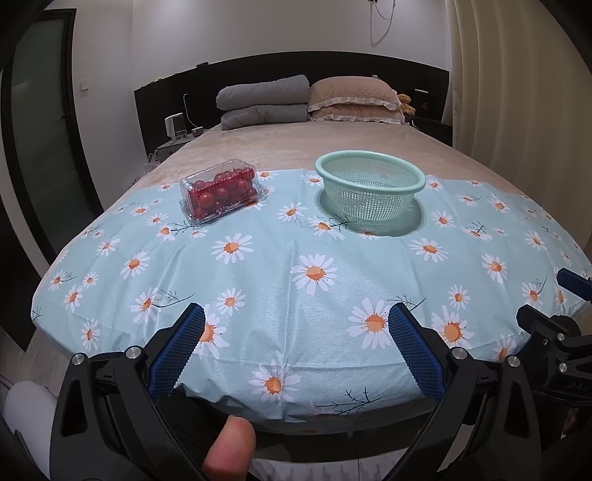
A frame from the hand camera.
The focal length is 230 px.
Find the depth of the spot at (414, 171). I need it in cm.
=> 39.2
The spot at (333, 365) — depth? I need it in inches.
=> 8.3
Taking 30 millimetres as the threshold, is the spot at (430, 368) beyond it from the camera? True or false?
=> true
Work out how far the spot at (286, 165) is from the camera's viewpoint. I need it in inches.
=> 24.7
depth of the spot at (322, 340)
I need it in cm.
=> 22.9
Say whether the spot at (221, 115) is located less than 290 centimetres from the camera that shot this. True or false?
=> true
